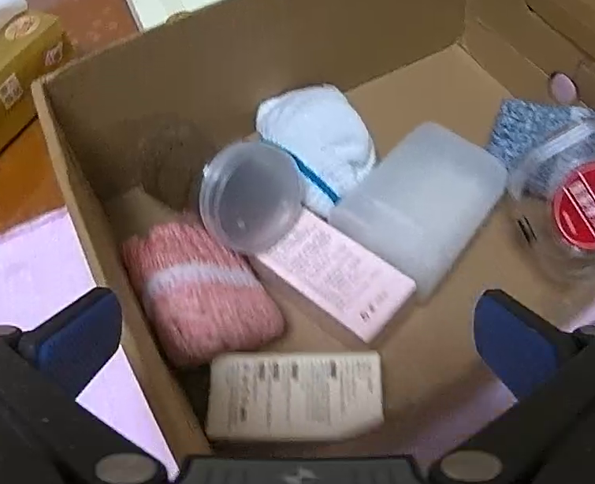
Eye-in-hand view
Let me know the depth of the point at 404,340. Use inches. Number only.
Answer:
10.7
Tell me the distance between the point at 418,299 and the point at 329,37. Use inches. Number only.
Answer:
6.3
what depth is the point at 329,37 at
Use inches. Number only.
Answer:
12.9
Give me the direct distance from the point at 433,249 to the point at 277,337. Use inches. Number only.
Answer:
3.2
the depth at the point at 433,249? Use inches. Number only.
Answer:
10.5
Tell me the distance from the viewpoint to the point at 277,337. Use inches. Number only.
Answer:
10.7
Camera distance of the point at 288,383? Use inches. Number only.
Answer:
9.7
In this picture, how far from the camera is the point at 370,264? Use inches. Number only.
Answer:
10.7
